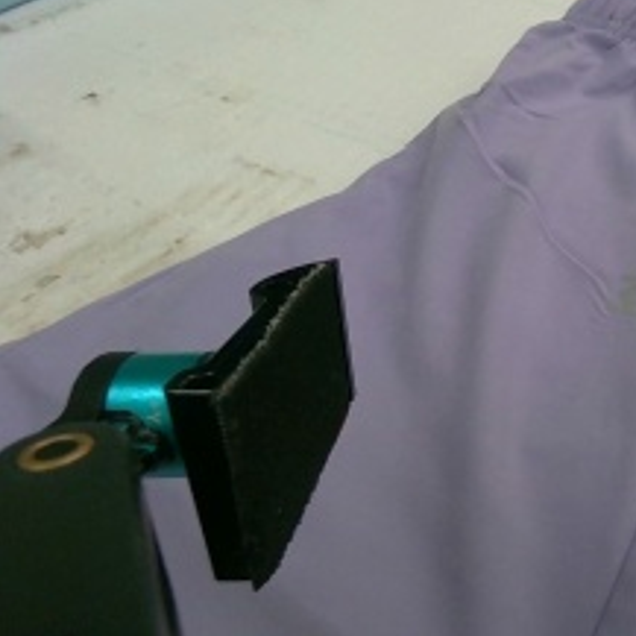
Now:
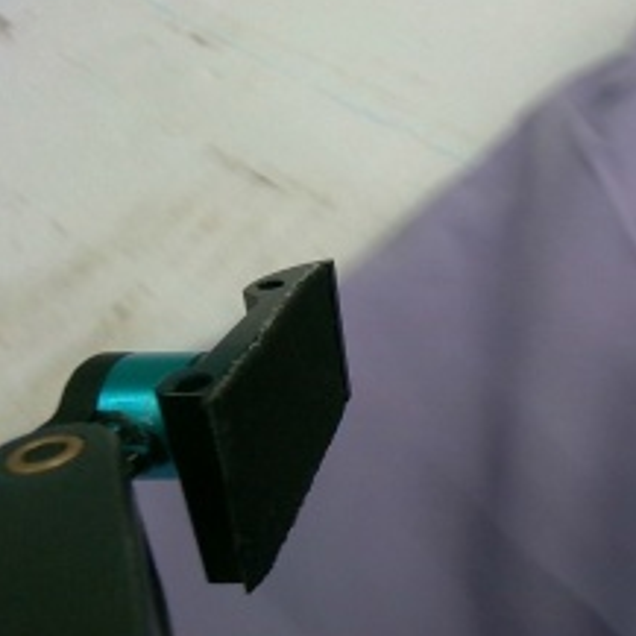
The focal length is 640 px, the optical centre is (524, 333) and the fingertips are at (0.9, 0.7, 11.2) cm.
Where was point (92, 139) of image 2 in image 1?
[157, 155]
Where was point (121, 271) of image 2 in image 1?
[179, 222]
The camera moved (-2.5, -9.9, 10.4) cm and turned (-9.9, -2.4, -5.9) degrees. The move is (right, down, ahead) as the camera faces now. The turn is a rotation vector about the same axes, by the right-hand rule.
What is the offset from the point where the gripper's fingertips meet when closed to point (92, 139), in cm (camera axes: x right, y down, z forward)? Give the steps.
Same point in image 1: (157, 155)
Lens distortion: small
Corrected for the turn = (157, 155) rotated by (9.9, 2.4, 5.9) degrees = (194, -4)
Parallax in y = -4 - 139 = -143 px
Pixels from centre = -4 - 333 = -337 px
Depth = (focal length * move down - pixels from centre * move ahead) / parallax = (640 * (-9.9) - (-337) * 10.4) / (-143) = (-6336 - (-3504.8)) / (-143) = -2831.2 / (-143) = 19.8 cm
Right of the camera: about -13.5 cm
Down from the camera: about -6.1 cm
Offset = (right, down, depth) - fingertips = (-13.5, -6.1, 19.8) - (0.9, 0.7, 11.2) = (-14.4, -6.8, 8.6) cm
Between the fingers? no
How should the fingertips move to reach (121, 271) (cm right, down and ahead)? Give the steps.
Same point in image 1: (179, 222)
Lens distortion: small
Corrected for the turn = (179, 222) rotated by (9.9, 2.4, 5.9) degrees = (216, 72)
Parallax in y = 72 - 271 = -199 px
Pixels from centre = 72 - 333 = -261 px
Depth = (focal length * move down - pixels from centre * move ahead) / parallax = (640 * (-9.9) - (-261) * 10.4) / (-199) = (-6336 - (-2714.4)) / (-199) = -3621.6 / (-199) = 18.2 cm
Right of the camera = (x - centre x) * depth / focal length = (121 - 524) * 18.2 / 640 = -11.5 cm
Down from the camera = (y - centre y) * depth / focal length = (271 - 333) * 18.2 / 640 = -1.8 cm
Offset = (right, down, depth) - fingertips = (-11.5, -1.8, 18.2) - (0.9, 0.7, 11.2) = (-12.4, -2.5, 7.0) cm
Between the fingers? no
